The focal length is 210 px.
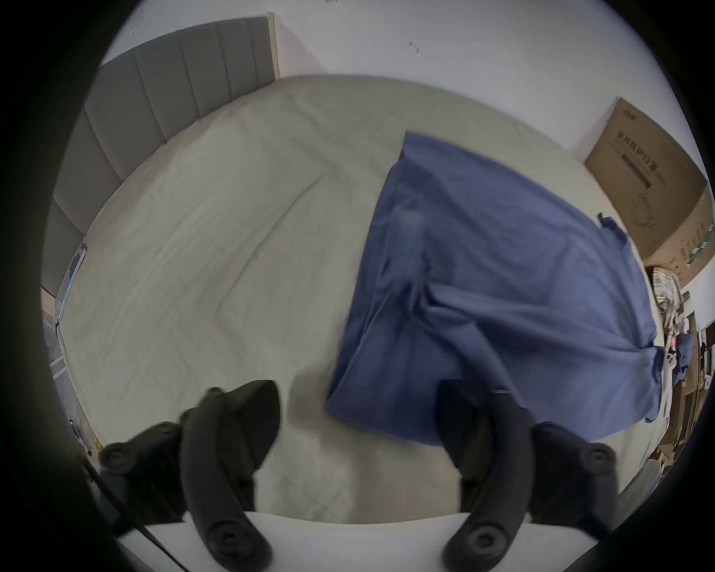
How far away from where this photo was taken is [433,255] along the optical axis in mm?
158

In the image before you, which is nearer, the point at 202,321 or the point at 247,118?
the point at 202,321

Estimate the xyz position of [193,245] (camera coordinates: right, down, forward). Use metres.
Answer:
(-0.157, -0.039, 0.159)

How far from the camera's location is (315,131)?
0.26 meters

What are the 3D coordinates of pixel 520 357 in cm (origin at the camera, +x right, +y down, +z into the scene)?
(12.6, 5.5, 12.6)

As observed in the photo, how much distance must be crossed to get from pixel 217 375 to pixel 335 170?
0.723ft

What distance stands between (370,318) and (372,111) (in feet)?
1.28

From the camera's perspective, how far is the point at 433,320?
137 millimetres

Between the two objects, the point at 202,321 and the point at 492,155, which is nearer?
the point at 202,321

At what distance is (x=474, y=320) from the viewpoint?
0.14 m

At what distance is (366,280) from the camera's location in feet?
0.49

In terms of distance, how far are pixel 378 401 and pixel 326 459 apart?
4.9cm

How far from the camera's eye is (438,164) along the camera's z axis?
0.22 metres

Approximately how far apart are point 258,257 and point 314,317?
6.9 centimetres

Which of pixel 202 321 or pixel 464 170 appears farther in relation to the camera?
pixel 464 170

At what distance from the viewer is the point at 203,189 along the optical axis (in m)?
0.20

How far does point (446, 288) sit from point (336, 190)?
136 mm

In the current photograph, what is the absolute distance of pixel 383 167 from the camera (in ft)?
0.70

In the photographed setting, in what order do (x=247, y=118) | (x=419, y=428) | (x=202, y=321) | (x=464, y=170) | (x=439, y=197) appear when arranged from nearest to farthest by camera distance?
(x=419, y=428)
(x=202, y=321)
(x=439, y=197)
(x=464, y=170)
(x=247, y=118)

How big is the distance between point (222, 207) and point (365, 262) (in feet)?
0.54

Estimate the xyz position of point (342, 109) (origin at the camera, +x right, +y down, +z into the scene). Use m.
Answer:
(-0.030, -0.336, 0.307)

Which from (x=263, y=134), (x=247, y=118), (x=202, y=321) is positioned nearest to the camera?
(x=202, y=321)

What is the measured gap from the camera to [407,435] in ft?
0.34
